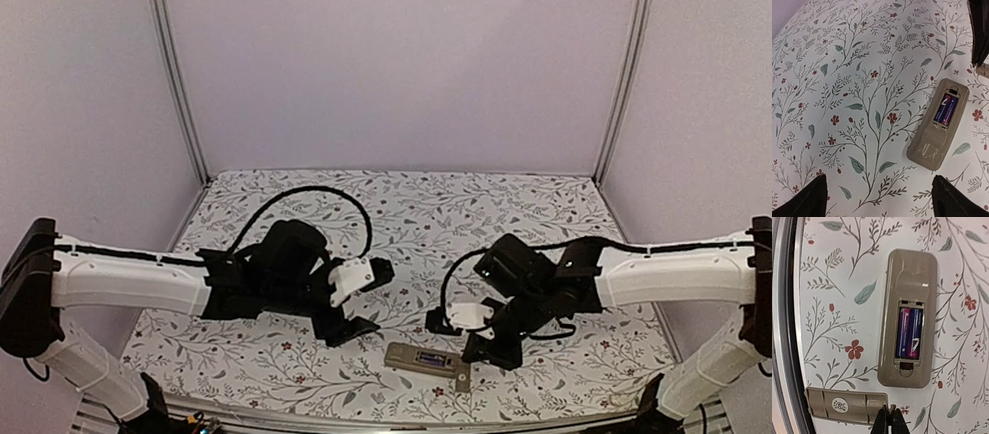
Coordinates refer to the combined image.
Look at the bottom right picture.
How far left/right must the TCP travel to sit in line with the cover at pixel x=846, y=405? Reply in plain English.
Around 0.027m left.
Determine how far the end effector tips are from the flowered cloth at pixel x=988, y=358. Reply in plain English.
Close to 0.134m.
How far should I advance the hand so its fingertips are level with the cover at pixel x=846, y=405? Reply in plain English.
Around 0.007m forward.
